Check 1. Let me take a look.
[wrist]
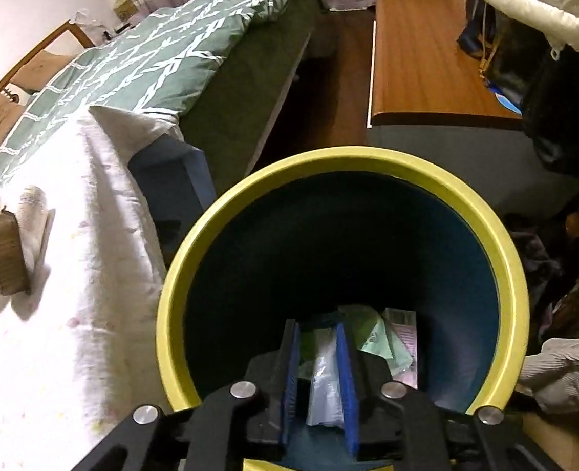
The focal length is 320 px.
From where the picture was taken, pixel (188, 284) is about 9 inches away.
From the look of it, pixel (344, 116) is 54 inches from the camera.
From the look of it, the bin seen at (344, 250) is 11 inches from the camera.
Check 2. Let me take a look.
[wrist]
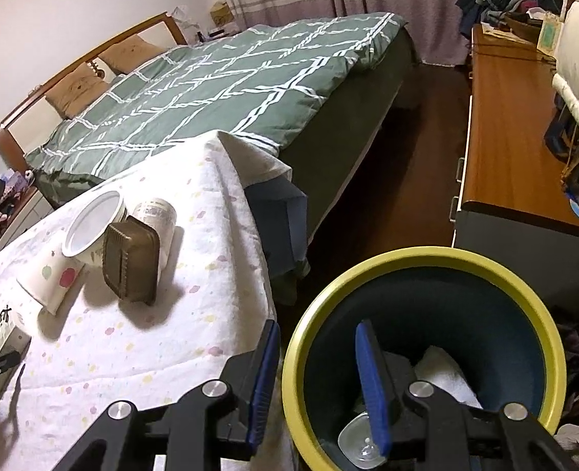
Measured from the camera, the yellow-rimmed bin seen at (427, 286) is 11 inches away.
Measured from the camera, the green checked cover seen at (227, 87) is 45 inches away.
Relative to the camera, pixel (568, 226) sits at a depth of 14 inches.
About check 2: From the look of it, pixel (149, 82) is 72 inches from the camera.
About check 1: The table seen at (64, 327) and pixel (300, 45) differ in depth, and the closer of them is the table seen at (64, 327).
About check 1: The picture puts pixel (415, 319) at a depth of 13 inches.
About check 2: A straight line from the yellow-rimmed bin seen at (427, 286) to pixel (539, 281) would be 16 inches long.
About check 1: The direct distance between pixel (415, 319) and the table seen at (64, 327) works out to 13 inches.
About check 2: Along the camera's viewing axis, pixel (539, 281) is 18 inches out.
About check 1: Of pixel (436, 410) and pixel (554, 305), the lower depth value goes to pixel (436, 410).
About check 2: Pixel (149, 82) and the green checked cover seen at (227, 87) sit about 44 inches from each other.
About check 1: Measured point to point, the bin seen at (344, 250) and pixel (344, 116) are 49 inches apart.
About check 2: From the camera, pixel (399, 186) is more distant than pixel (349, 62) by 15 inches.
